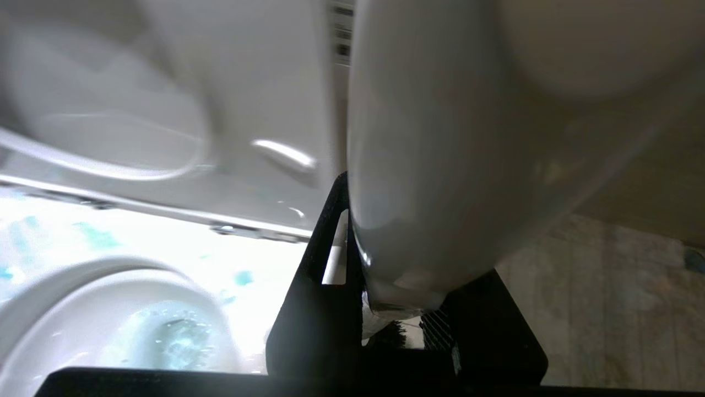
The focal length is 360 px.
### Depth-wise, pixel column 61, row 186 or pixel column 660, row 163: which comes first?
pixel column 61, row 186

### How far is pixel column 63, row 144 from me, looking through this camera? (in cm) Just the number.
28.2

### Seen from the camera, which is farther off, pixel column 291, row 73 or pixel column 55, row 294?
pixel column 55, row 294

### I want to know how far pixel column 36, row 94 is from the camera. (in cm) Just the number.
25.4

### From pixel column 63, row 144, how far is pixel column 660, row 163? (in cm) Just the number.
85.9

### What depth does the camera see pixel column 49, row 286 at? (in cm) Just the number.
38.4

